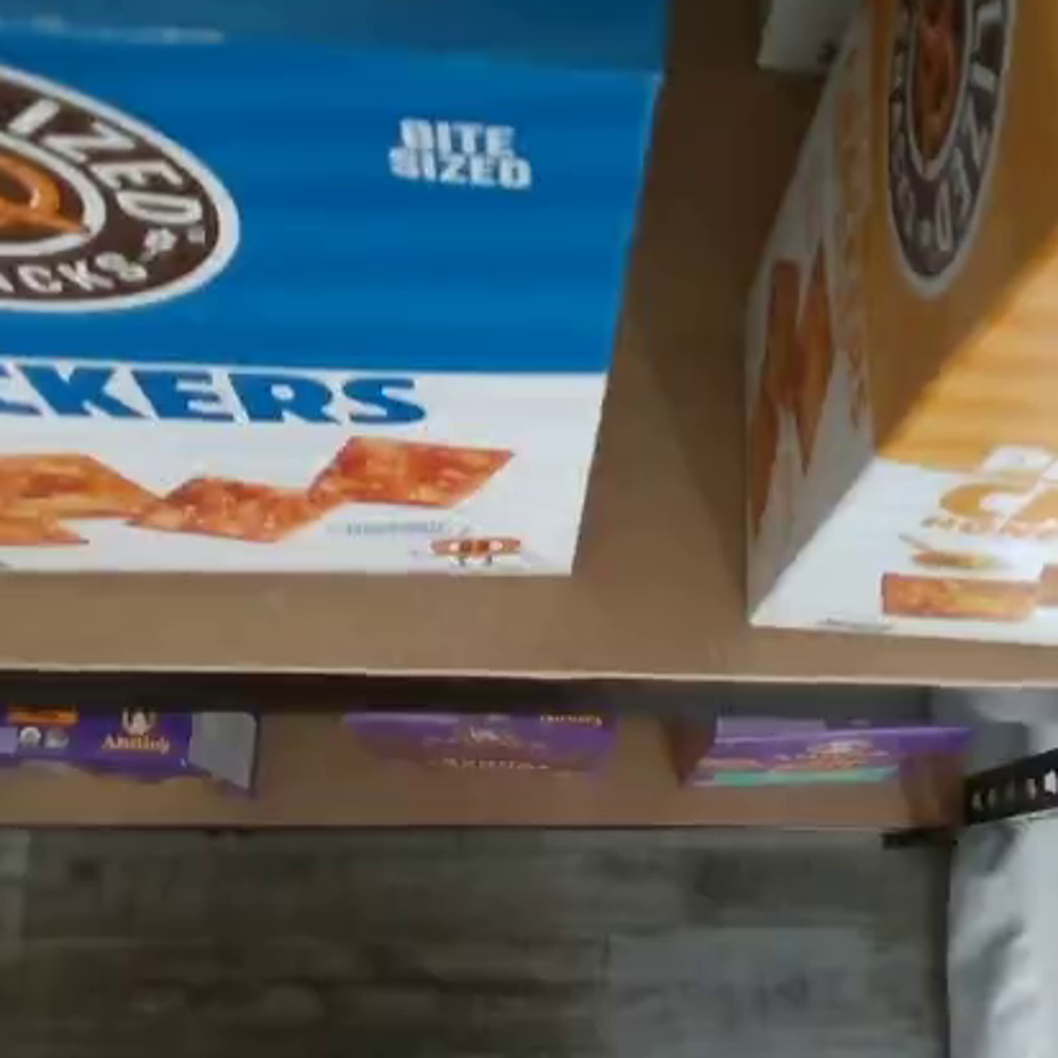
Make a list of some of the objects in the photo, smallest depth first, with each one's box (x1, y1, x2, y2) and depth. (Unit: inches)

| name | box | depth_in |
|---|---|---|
| purple snack box | [671, 717, 971, 786] | 32.2 |
| purple snack box | [343, 712, 615, 774] | 32.3 |

